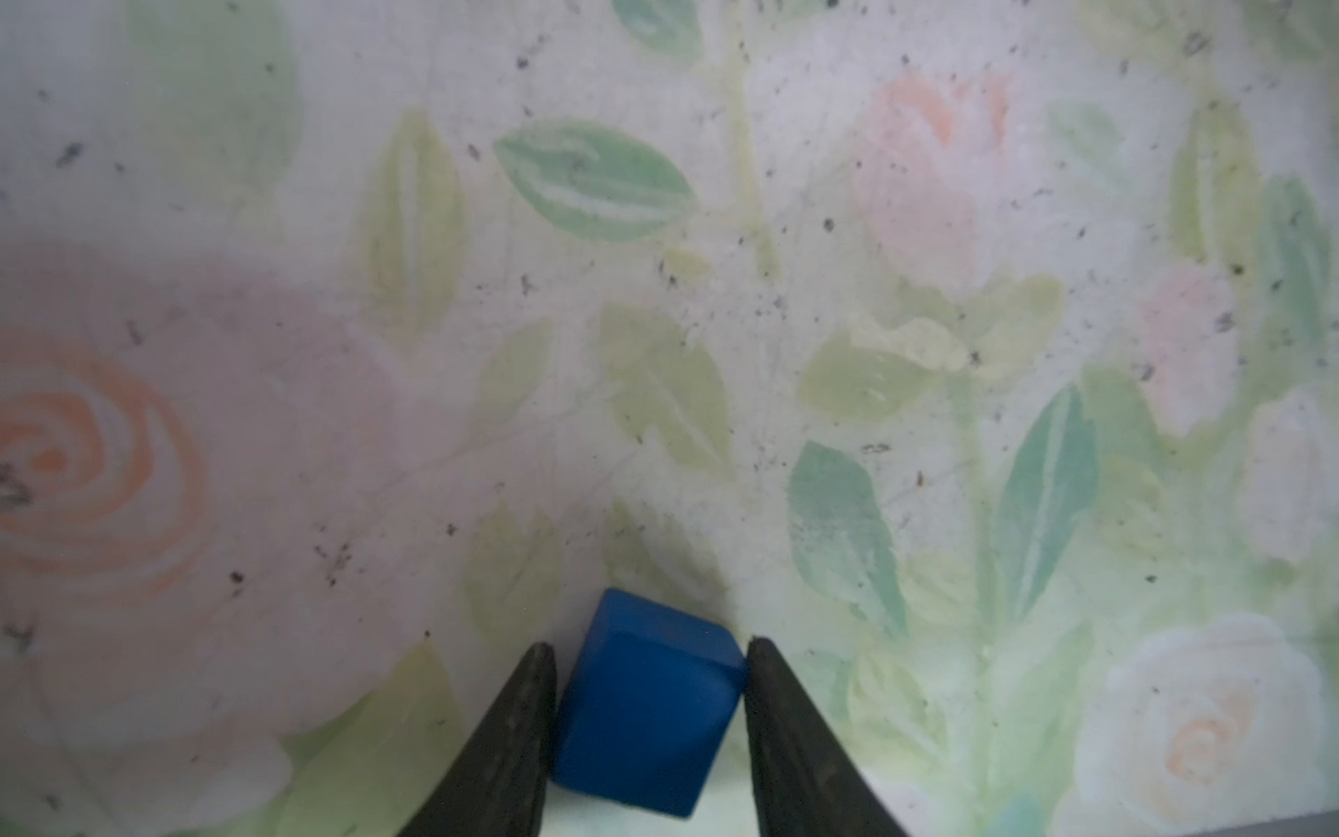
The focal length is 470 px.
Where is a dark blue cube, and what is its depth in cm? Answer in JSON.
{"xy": [653, 692], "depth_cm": 8.5}
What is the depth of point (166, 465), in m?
0.083
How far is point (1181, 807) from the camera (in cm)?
13.0
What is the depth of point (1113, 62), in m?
0.105
